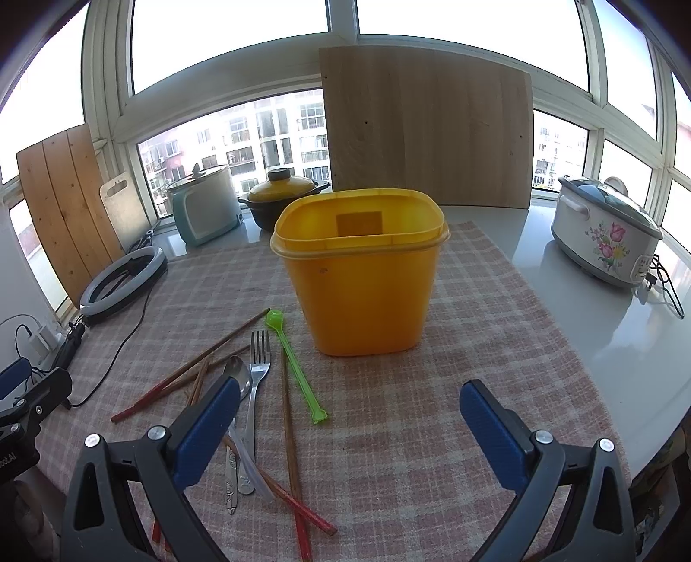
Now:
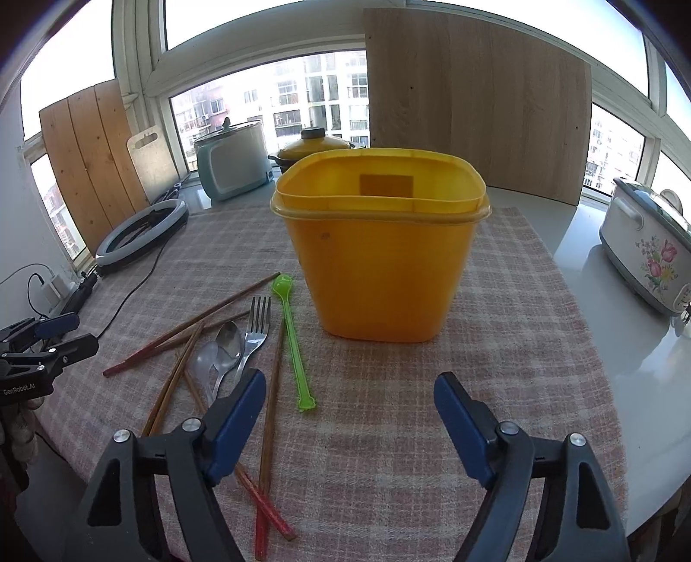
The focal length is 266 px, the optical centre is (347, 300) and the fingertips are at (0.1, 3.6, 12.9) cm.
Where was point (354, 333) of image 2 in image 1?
[349, 351]
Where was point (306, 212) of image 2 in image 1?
[308, 253]
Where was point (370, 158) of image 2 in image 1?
[344, 199]
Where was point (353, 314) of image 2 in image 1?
[347, 333]
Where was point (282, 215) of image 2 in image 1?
[282, 256]
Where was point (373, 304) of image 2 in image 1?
[364, 323]
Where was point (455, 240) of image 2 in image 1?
[424, 261]
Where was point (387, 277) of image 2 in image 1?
[374, 299]
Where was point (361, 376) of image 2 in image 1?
[361, 386]
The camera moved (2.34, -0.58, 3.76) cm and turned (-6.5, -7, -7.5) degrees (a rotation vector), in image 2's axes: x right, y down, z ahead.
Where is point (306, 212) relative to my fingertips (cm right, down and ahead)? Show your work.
In image 1: (308, 253)
Lens distortion: small
Without the rotation = (308, 253) rotated by (6.5, 7, 7.5) degrees = (349, 219)
Disparity in x = 349 - 306 = 43 px
Pixels from centre = 349 - 347 = 2 px
Depth = (focal length · move right - pixels from centre · move ahead) / disparity = (266 · 2.34 - 2 · 3.76) / 43 = (622.44 - 7.52) / 43 = 614.92 / 43 = 14.3 cm
Right of the camera ≈ -2.3 cm
Down from the camera ≈ -5.0 cm
From the fingertips = (right, down, depth) - fingertips = (-2.3, -5.0, 14.3) - (0.1, 3.6, 12.9) = (-2.4, -8.6, 1.4) cm
Would closing now pinch that exact spot? no
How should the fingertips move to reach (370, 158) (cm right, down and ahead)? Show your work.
In image 1: (344, 199)
Lens distortion: too large to triangulate
Estimated depth ≈ 21.4 cm
Right of the camera ≈ 2.1 cm
Down from the camera ≈ -12.8 cm
From the fingertips = (right, down, depth) - fingertips = (2.1, -12.8, 21.4) - (0.1, 3.6, 12.9) = (2.0, -16.4, 8.5) cm
Would closing now pinch that exact spot? no
